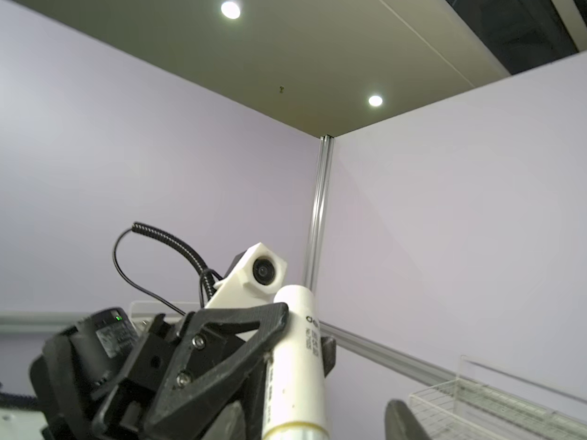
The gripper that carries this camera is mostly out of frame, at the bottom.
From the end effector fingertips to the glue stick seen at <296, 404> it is 2 centimetres.
